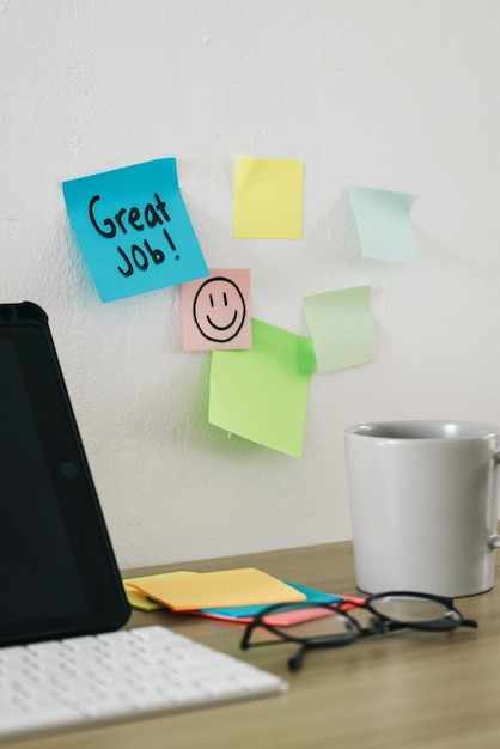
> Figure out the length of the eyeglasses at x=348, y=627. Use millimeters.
about 122 mm
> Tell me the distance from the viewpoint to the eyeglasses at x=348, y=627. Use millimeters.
about 782 mm
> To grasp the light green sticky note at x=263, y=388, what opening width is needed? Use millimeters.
about 77 mm
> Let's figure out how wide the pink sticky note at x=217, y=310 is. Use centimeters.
about 4.7 cm
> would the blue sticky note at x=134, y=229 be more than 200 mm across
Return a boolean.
false
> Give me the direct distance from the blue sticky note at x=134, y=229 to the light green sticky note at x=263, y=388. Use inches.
about 5.3 in
